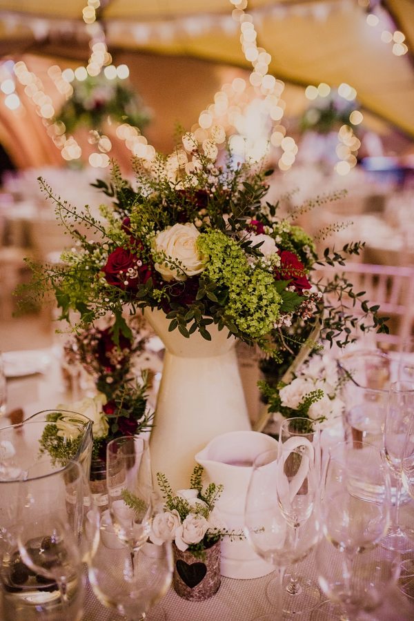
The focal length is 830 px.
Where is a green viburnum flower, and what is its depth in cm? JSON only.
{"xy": [241, 285], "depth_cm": 98.9}
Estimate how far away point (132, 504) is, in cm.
90.9
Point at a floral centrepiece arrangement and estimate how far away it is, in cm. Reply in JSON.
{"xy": [197, 254], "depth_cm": 99.5}
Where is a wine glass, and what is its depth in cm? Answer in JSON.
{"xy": [302, 501], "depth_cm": 91.9}
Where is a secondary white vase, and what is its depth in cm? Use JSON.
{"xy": [194, 397], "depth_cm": 108.8}
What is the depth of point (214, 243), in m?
0.990
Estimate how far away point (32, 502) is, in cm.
86.9
